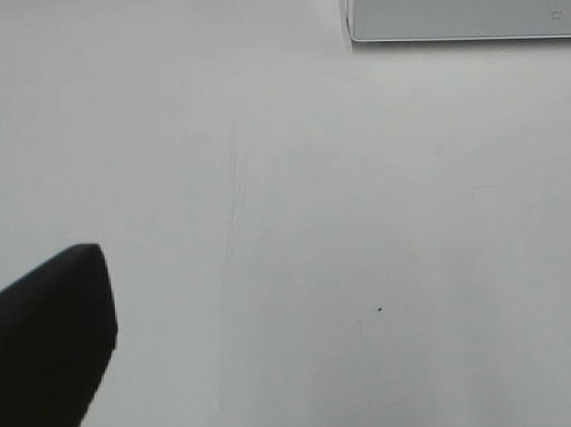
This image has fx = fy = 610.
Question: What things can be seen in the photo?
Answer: A pale surface with faint marks, a black gripper part, a grey object and a dark speck

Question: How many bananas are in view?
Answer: There are no bananas in view.

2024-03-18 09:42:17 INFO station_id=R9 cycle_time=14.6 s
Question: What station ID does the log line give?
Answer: The station ID in the log line is R9.

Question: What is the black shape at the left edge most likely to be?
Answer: Part of the gripper

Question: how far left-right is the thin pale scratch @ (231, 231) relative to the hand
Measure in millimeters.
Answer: Probably 83 mm left.

